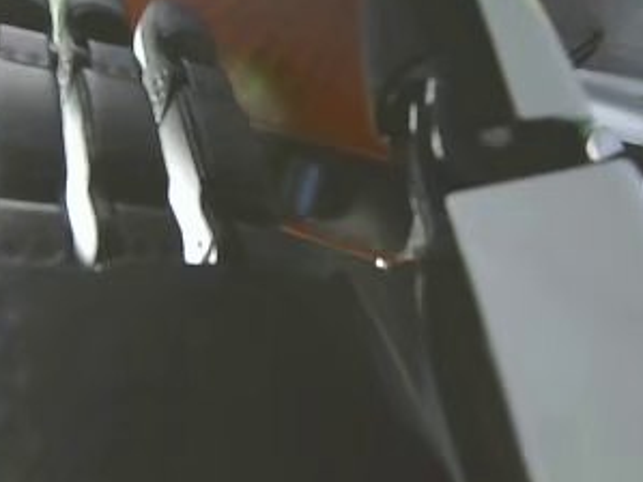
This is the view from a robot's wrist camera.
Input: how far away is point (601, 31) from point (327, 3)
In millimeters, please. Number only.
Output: 125
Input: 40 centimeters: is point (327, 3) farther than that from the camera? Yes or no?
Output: No.
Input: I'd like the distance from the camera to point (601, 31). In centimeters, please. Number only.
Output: 27.0
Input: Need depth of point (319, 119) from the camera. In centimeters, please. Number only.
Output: 20.7
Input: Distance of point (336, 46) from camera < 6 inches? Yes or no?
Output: No.
